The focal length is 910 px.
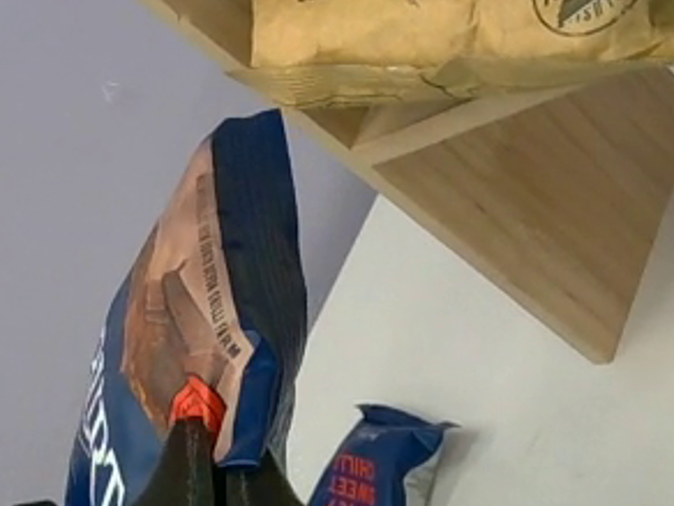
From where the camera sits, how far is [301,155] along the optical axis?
94.9 cm

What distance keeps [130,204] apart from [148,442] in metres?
0.695

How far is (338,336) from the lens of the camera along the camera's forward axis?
2.735 ft

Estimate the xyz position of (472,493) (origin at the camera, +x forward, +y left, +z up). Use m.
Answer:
(0.578, -0.085, -0.153)

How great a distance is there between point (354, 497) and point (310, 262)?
34.9 cm

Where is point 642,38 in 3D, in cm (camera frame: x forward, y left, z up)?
(29.1, -9.1, 6.4)

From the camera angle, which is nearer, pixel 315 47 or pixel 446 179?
pixel 315 47

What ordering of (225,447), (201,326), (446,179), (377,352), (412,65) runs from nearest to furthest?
1. (225,447)
2. (201,326)
3. (412,65)
4. (446,179)
5. (377,352)

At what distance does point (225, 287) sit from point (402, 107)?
11.98 inches

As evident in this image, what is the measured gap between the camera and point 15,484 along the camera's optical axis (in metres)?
0.738

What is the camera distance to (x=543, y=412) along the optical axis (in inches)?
22.54

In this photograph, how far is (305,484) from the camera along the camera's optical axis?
28.58 inches

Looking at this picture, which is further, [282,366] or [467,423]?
[467,423]

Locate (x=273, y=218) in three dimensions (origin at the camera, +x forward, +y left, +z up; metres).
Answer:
(0.184, 0.013, 0.007)

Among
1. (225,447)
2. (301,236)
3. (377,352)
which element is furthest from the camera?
(301,236)

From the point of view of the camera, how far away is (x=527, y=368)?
2.000 ft

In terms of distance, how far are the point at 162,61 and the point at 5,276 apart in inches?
10.14

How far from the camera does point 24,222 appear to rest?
2.530ft

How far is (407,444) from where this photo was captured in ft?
1.954

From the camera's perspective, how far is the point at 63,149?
0.800m

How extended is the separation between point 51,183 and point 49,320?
12.1cm

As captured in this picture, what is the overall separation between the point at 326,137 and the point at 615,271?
0.212 meters

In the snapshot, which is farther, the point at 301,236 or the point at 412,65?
the point at 301,236
